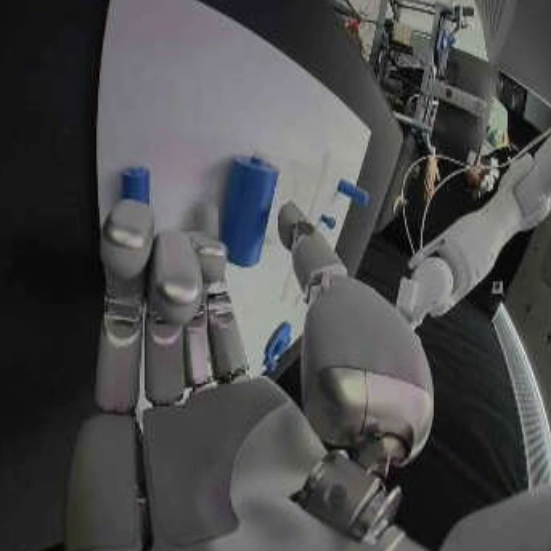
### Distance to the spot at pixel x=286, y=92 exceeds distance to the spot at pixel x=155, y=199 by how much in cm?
The spot at pixel x=286, y=92 sits 4.2 centimetres further back.

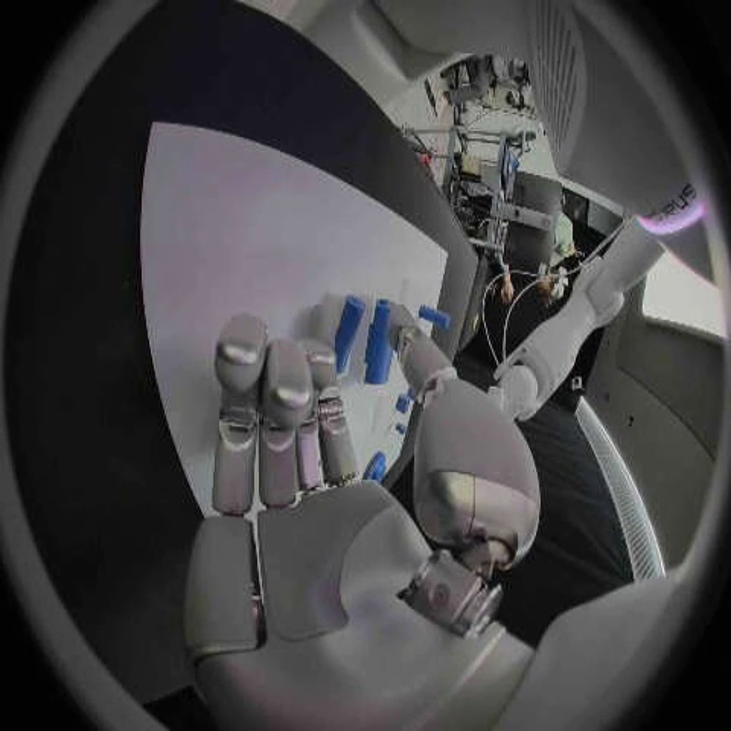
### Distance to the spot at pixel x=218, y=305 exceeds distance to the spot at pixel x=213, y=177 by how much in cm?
The spot at pixel x=218, y=305 sits 2.4 centimetres further back.

